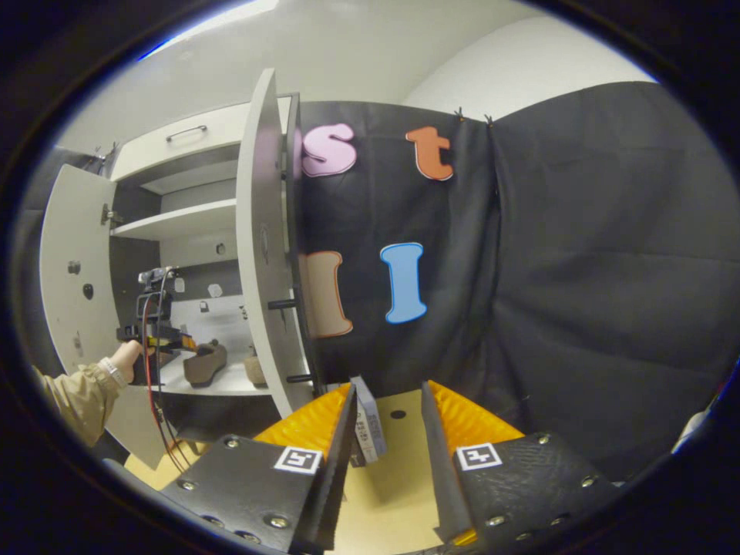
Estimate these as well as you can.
Of the spot at (323, 263) and the spot at (253, 451), the camera is farther from the spot at (323, 263).
From the lens, the spot at (377, 283) is about 0.771 meters away.
As for the spot at (550, 288) and the spot at (270, 377), the farther away is the spot at (550, 288).
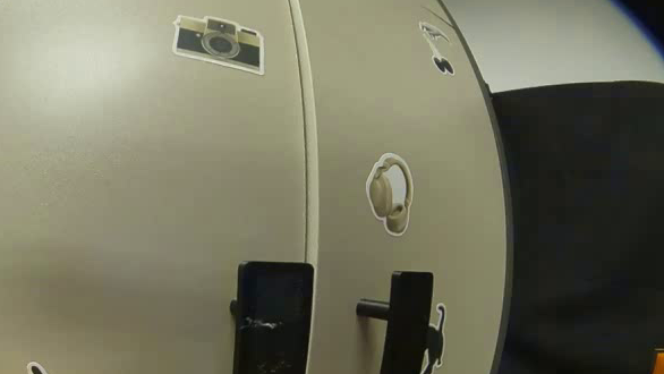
Of the spot at (0, 142) and the spot at (252, 76), the camera is farther from the spot at (252, 76).
From the lens, the spot at (171, 304) is about 0.117 meters away.
As for the spot at (269, 271) and the spot at (389, 81), the farther away is the spot at (389, 81).
